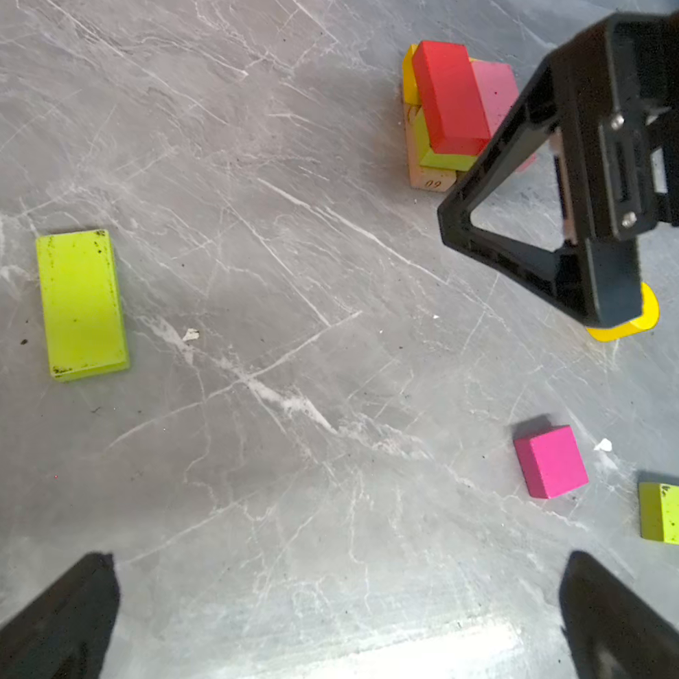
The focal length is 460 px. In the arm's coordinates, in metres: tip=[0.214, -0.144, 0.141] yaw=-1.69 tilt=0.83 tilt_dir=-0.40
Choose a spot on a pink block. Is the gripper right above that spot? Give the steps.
Pink block: pixel (550, 453)
Spot straight below the gripper: (250, 525)
Gap right in the picture ~ 0.158 m
Gap up in the picture ~ 0.030 m
Picture right, in the arm's axes = (cos(yaw), sin(yaw)) = (cos(-1.69), sin(-1.69)) = (-0.119, -0.993)
Picture up, in the arm's axes = (-sin(yaw), cos(yaw)) = (0.993, -0.119)
Move = gap right * picture right + gap up * picture up = 0.158 * (-0.119, -0.993) + 0.030 * (0.993, -0.119) = (0.011, -0.160) m
Goal = tip + move = (0.214, -0.144) + (0.011, -0.160) = (0.225, -0.304) m
Distance to move = sqrt(0.011**2 + (-0.160)**2) = 0.160 m
Lined up (within 0.02 m)? 0.160 >= 0.02, so no
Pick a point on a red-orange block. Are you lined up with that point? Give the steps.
Red-orange block: pixel (445, 75)
Spot straight below the gripper: (250, 525)
Gap right in the picture ~ 0.089 m
Gap up in the picture ~ 0.220 m
Picture right, in the arm's axes = (cos(yaw), sin(yaw)) = (cos(-1.69), sin(-1.69)) = (-0.119, -0.993)
Picture up, in the arm's axes = (-sin(yaw), cos(yaw)) = (0.993, -0.119)
Move = gap right * picture right + gap up * picture up = 0.089 * (-0.119, -0.993) + 0.220 * (0.993, -0.119) = (0.208, -0.115) m
Goal = tip + move = (0.214, -0.144) + (0.208, -0.115) = (0.422, -0.259) m
Distance to move = sqrt(0.208**2 + (-0.115)**2) = 0.238 m
Lined up (within 0.02 m)? 0.238 >= 0.02, so no
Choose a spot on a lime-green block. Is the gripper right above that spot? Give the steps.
Lime-green block: pixel (78, 273)
Spot straight below the gripper: (250, 525)
Gap right in the picture ~ -0.085 m
Gap up in the picture ~ 0.101 m
Picture right, in the arm's axes = (cos(yaw), sin(yaw)) = (cos(-1.69), sin(-1.69)) = (-0.119, -0.993)
Picture up, in the arm's axes = (-sin(yaw), cos(yaw)) = (0.993, -0.119)
Move = gap right * picture right + gap up * picture up = -0.085 * (-0.119, -0.993) + 0.101 * (0.993, -0.119) = (0.110, 0.072) m
Goal = tip + move = (0.214, -0.144) + (0.110, 0.072) = (0.324, -0.072) m
Distance to move = sqrt(0.110**2 + 0.072**2) = 0.131 m
Lined up (within 0.02 m)? 0.131 >= 0.02, so no
